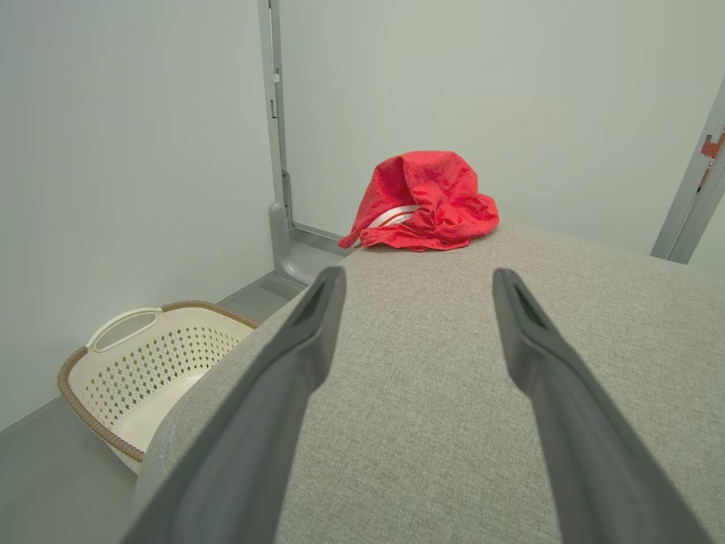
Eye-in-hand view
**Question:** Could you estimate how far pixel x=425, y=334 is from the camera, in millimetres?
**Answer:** Roughly 310 mm.

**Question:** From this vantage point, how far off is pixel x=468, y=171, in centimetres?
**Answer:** Roughly 49.9 cm.

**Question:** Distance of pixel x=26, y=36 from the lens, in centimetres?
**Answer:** Roughly 43.0 cm.

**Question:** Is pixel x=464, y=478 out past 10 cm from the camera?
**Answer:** Yes.

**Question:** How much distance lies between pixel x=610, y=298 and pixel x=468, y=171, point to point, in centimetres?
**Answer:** Roughly 25.0 cm.

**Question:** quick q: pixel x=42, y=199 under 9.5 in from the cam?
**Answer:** No.

